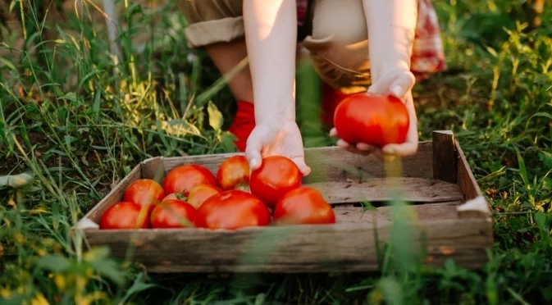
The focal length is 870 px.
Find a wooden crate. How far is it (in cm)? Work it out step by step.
Position in the image: (336, 243)
Edge pixels: (87, 239), (484, 200)
Apparent size = √((484 − 87)² + (239 − 200)²) = 399 px
Physical size ≈ 48.8 cm
Depth = focal length × physical size / apparent size = 870 × 48.8 / 399 = 106.4 cm
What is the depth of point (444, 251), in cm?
103.3
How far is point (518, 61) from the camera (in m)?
1.607
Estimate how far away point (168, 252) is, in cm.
106.9
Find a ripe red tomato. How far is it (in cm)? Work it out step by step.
Position in the image: (371, 120)
Edge pixels: (334, 117), (408, 122)
Apparent size = √((408 − 334)² + (122 − 117)²) = 74 px
Physical size ≈ 9.7 cm
Depth = focal length × physical size / apparent size = 870 × 9.7 / 74 = 114.0 cm
